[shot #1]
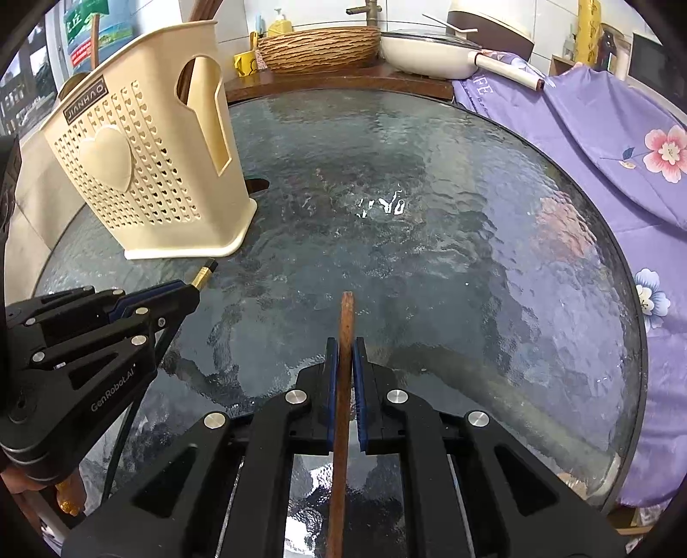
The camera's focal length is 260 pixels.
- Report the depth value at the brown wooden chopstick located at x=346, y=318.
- From the lens, the brown wooden chopstick located at x=346, y=318 is about 5.2 inches away.
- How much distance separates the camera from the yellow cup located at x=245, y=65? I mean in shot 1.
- Seen from the camera, the yellow cup located at x=245, y=65 lies at a depth of 28.7 inches.
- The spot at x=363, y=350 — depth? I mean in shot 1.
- The spot at x=363, y=350 lies at roughly 4.2 inches from the camera.
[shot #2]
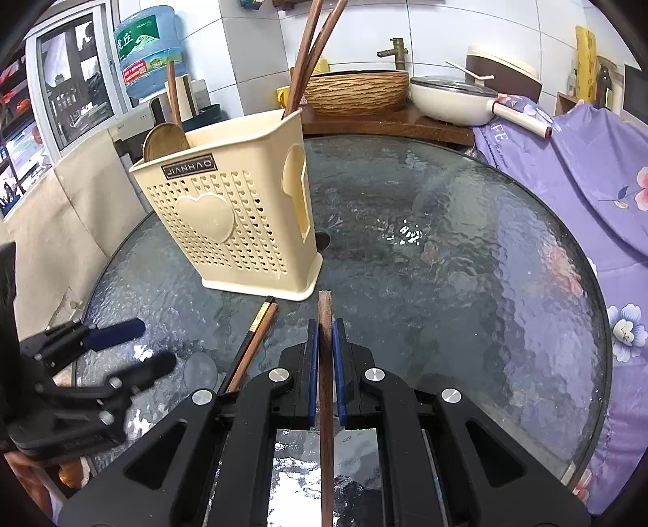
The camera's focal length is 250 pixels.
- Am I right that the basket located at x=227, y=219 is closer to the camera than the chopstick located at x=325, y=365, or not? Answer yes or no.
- no
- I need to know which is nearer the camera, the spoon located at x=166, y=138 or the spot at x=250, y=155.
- Measured from the camera, the closer of the spoon located at x=166, y=138 and the spot at x=250, y=155 is the spot at x=250, y=155.
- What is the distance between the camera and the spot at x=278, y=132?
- From where the picture was taken, the spot at x=278, y=132 is about 5.2 inches away.
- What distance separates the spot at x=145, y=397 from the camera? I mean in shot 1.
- The spot at x=145, y=397 is at a depth of 4.7 inches.
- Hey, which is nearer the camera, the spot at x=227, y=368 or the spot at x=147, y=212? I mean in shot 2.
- Comparing how far the spot at x=227, y=368 and the spot at x=147, y=212 are from the camera, the nearer is the spot at x=227, y=368.
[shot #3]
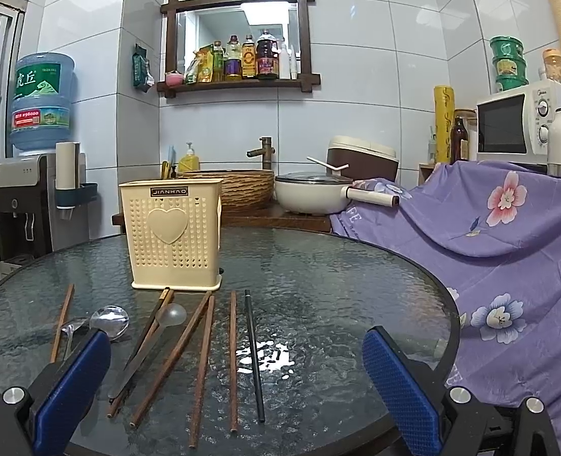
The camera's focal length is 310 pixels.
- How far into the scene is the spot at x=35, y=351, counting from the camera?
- The spot at x=35, y=351 is at a depth of 9.2 inches.
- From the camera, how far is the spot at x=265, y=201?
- The distance between the lens and the spot at x=265, y=201 is 47.3 inches.
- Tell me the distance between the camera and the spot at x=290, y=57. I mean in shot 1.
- The spot at x=290, y=57 is at a depth of 20.7 inches.
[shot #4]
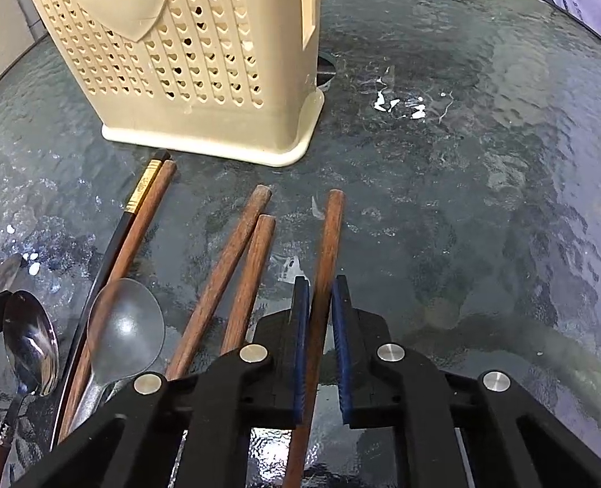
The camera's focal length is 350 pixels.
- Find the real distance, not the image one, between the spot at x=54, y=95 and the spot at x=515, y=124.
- Measured in 3D, the distance from the spot at x=54, y=95 to the spot at x=515, y=124 is 14.1 inches.
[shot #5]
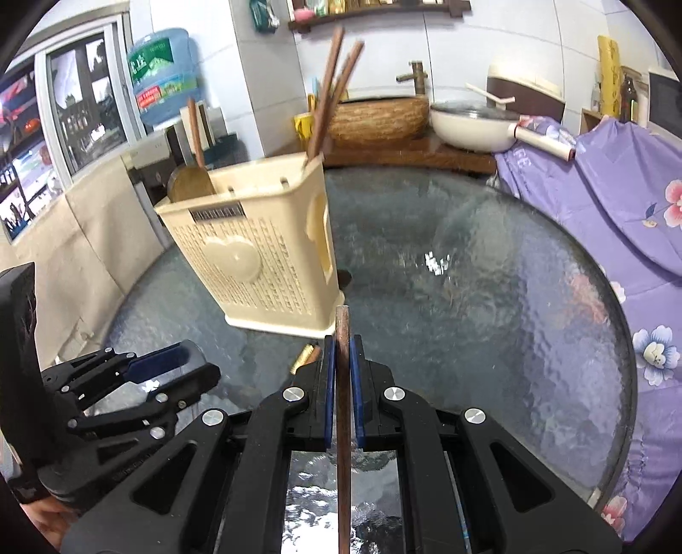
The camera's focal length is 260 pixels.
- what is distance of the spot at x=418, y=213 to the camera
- From the look of it, the spot at x=418, y=213 is 16.1 inches from the camera.
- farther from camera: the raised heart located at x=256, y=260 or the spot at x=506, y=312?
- Looking at the raised heart located at x=256, y=260 and the spot at x=506, y=312, the one further back is the spot at x=506, y=312.
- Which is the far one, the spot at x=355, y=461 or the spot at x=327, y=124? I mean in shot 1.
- Between the spot at x=327, y=124 and the spot at x=355, y=461, the one that lies farther from the camera is the spot at x=327, y=124.
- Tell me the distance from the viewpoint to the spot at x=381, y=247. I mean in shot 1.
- From where the picture was taken, the spot at x=381, y=247 is about 7.0 inches away.
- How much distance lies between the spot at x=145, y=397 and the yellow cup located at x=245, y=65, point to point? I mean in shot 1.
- In the real scene, the spot at x=145, y=397 and the yellow cup located at x=245, y=65 are separated by 44.0 inches, point to point.
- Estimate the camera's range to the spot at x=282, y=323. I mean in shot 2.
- The distance between the lens and the spot at x=282, y=323 is 8.7 inches.
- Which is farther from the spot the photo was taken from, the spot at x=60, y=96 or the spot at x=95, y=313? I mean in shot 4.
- Comparing the spot at x=95, y=313 and the spot at x=60, y=96, the more distant object is the spot at x=60, y=96.
